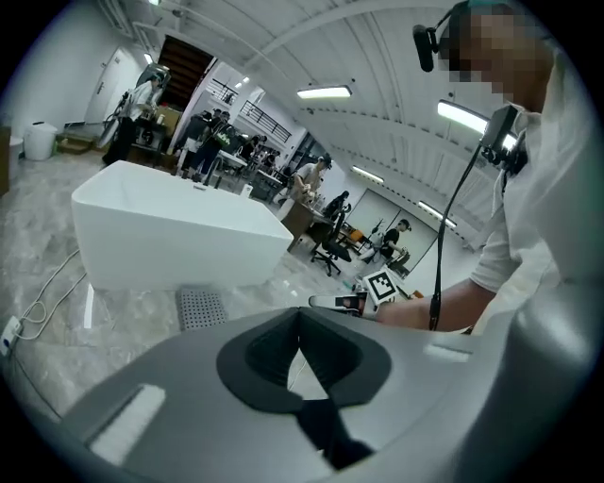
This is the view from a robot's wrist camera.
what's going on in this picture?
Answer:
a fisheye view from a gripper shows a big bright room with a white bathtub on the floor, a person close by on the right and more people working in the background.
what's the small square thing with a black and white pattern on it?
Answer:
it's a printed marker tag, the kind used for tracking.
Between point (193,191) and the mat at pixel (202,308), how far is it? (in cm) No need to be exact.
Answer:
83cm
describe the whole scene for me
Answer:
it's a large indoor workspace with a shiny pale floor, a white ceiling and long strip lights, seen through a tilted fisheye lens. a white tub sits on the floor with a grey mat in front of it, and a person in a white top leans in on the right. further back, several people are standing or sitting around tables, and the grey gripper fills the bottom of the view.
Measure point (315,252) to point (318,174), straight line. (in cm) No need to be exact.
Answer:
147cm
